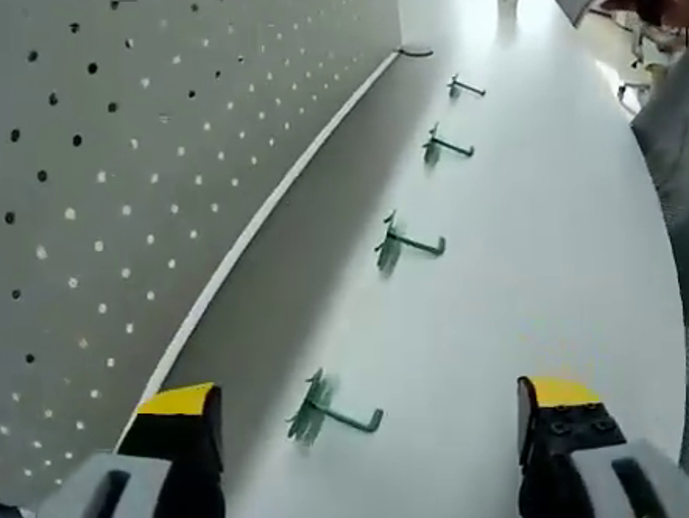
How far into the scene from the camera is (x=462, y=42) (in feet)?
1.526

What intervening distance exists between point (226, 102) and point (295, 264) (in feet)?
0.420

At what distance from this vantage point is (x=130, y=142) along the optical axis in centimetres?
14.5

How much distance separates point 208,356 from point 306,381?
0.080 metres

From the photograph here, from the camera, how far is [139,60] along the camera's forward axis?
130 mm

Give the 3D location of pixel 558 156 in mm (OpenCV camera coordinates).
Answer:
(206, -95, 258)

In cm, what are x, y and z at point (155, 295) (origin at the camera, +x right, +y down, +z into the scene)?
(-12.4, 2.6, 19.0)

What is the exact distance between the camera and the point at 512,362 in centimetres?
16.9

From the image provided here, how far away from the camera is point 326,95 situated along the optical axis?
31.5 centimetres

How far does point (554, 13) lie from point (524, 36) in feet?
1.241

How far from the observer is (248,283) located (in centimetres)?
23.9

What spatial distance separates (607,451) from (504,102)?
382 mm

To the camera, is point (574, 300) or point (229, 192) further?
point (229, 192)

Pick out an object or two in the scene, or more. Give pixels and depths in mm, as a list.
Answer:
- upright white pegboard (113, 133): 133 mm
- white bench (549, 242): 208 mm

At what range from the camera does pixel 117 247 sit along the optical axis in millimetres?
156

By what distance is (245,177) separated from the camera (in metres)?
0.244

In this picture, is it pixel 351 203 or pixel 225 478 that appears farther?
pixel 351 203

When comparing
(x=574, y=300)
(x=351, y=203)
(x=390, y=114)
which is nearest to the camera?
(x=574, y=300)
